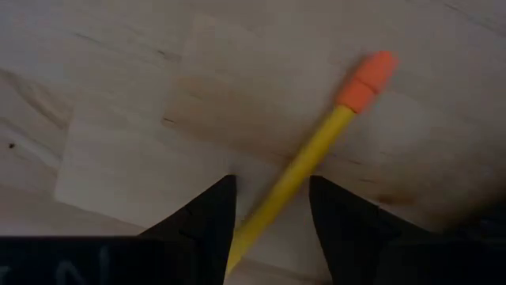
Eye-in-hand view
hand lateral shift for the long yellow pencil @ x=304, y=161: right 1.1 centimeters
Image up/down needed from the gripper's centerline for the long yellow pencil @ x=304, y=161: up
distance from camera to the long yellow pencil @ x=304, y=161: 10.5 centimeters
